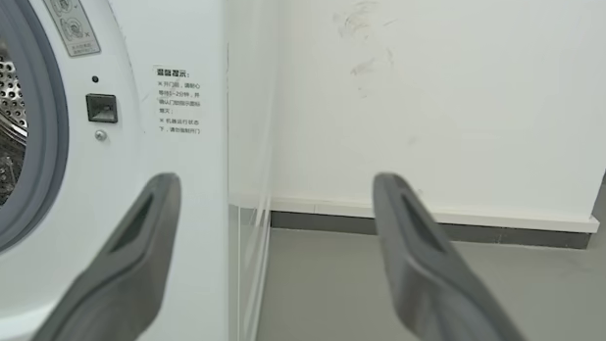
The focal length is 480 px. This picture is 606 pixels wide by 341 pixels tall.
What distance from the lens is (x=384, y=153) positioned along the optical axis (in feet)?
3.362

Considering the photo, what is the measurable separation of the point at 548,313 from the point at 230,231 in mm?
753

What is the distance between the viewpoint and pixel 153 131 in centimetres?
34.5

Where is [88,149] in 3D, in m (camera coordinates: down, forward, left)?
(-0.017, 0.377, 0.172)

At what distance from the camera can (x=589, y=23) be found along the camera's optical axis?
900 mm

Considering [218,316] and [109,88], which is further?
[218,316]

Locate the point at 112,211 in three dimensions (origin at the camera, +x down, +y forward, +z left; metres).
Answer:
(0.034, 0.400, 0.161)

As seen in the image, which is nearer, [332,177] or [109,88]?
[109,88]

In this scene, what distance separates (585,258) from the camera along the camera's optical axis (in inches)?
42.29

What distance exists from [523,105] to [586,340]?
1.432 ft

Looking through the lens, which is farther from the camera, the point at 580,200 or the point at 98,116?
the point at 580,200

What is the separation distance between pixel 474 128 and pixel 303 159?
34.9cm

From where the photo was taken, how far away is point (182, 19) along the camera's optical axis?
0.310m

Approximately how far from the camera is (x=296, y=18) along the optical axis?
91.5 cm

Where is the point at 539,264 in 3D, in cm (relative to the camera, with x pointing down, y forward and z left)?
(19.6, 104.8, -49.3)

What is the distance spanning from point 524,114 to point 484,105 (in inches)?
3.11

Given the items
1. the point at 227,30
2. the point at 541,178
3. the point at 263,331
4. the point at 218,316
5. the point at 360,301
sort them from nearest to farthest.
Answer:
the point at 227,30, the point at 218,316, the point at 263,331, the point at 360,301, the point at 541,178

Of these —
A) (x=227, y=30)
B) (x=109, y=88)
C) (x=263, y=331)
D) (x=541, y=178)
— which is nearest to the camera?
(x=227, y=30)

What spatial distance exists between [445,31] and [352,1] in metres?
0.183

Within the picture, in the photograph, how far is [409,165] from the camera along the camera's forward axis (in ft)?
3.373

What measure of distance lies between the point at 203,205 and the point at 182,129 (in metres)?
0.064

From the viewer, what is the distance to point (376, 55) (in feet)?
3.079

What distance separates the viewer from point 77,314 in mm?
74
